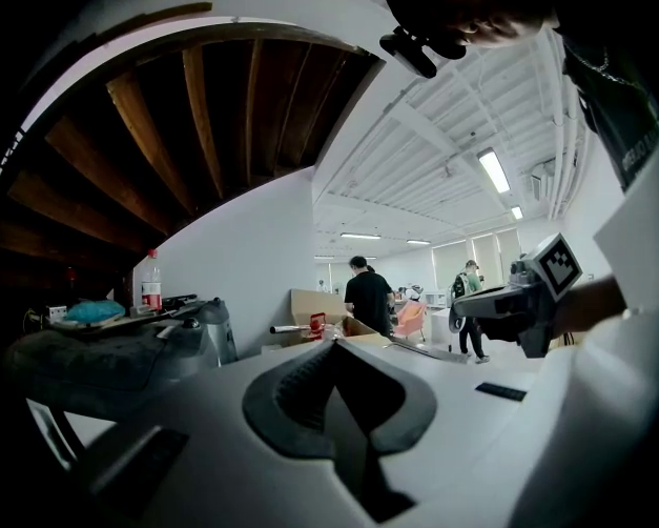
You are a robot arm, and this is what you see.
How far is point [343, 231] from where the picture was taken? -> 424.6 centimetres
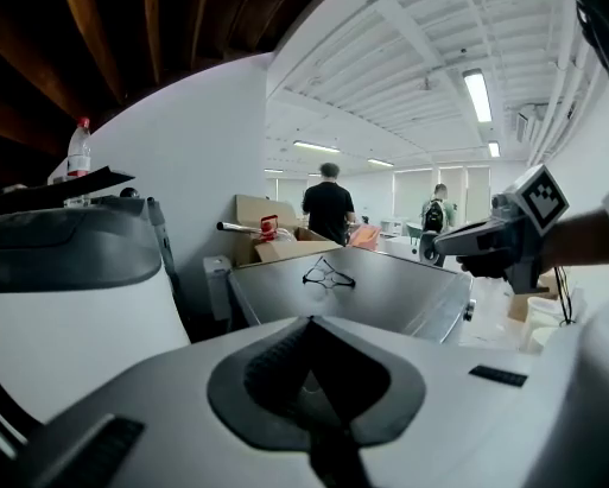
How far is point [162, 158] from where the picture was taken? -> 98.5 centimetres
